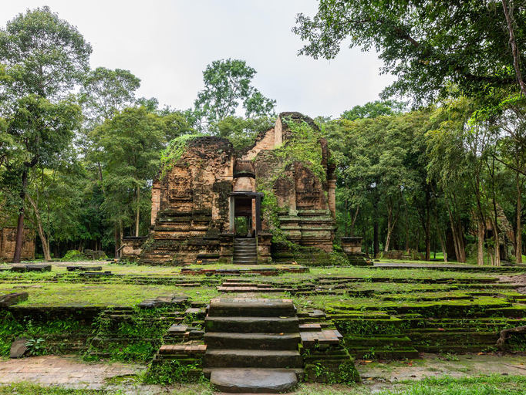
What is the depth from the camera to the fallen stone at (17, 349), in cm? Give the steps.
Edges: (18, 338), (18, 358)
Real size across the view ≈ 28.6 cm
Apparent size = 358 - 338 = 20 px
Focal length ≈ 330 px
Distance from the camera = focal length × real size / apparent size = 330 × 28.6 / 20 = 471.9 cm
